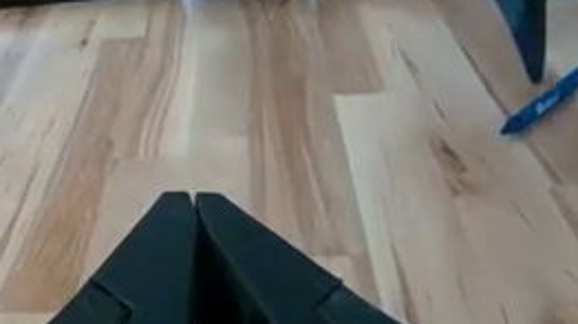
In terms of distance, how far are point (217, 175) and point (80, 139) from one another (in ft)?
0.32

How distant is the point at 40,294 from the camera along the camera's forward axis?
1.053ft

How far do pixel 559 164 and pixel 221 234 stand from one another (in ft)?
1.10

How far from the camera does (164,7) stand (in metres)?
0.59

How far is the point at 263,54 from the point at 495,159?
18.1cm

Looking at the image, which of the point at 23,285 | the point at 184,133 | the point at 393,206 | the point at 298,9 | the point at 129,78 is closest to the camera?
the point at 23,285

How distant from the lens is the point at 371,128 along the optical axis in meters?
0.42

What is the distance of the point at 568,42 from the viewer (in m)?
0.50

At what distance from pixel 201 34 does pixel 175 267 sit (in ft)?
1.58

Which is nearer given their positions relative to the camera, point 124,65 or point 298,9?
point 124,65

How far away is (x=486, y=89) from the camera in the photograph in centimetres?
45.8

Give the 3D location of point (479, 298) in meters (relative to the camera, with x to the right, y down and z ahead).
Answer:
(0.075, 0.055, 0.319)

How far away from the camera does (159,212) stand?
0.10 m

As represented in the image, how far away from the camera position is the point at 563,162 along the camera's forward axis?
394 millimetres

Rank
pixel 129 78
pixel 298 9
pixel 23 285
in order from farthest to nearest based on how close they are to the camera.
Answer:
1. pixel 298 9
2. pixel 129 78
3. pixel 23 285

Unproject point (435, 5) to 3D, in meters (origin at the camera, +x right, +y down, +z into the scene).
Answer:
(0.107, -0.119, 0.563)

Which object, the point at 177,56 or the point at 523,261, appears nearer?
the point at 523,261

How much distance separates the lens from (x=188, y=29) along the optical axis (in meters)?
0.55

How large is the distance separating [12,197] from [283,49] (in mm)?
223

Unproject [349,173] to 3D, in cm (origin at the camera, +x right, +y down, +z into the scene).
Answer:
(3.0, 0.5, 39.2)

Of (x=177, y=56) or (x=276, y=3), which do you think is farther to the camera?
(x=276, y=3)

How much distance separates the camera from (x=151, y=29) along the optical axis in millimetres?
557
